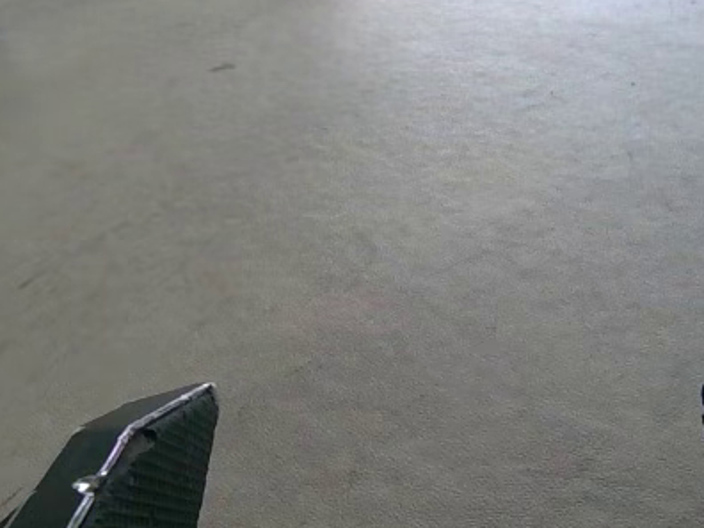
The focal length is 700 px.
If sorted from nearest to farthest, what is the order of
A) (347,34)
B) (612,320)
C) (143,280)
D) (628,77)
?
1. (612,320)
2. (143,280)
3. (628,77)
4. (347,34)

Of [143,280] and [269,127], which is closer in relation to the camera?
[143,280]

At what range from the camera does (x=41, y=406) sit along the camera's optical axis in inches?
5.64

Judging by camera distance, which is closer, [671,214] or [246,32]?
[671,214]

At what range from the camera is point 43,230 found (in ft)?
0.624

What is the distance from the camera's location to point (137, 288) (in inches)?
6.56

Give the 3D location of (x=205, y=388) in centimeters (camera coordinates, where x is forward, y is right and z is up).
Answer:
(9.5, -2.0, -1.7)

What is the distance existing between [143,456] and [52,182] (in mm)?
154

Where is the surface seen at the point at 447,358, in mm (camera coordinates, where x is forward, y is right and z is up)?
(137, 19, -19)

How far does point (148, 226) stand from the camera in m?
0.185

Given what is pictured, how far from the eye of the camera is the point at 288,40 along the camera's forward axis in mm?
268

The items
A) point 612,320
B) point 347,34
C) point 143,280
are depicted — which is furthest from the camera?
point 347,34

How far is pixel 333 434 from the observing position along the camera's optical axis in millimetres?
127

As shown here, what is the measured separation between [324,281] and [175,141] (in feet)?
0.273

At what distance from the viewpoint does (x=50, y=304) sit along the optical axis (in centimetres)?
16.7

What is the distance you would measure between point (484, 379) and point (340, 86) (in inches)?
5.07

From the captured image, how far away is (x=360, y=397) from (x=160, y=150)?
4.52 inches

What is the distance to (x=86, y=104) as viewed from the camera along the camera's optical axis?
0.247 metres

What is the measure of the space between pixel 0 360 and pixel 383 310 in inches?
3.24

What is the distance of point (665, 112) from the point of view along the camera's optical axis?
194 mm

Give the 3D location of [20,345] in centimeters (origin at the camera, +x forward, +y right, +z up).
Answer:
(15.8, -7.2, -1.8)

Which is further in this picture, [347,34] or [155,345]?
[347,34]

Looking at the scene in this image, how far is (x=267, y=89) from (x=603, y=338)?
5.72 inches
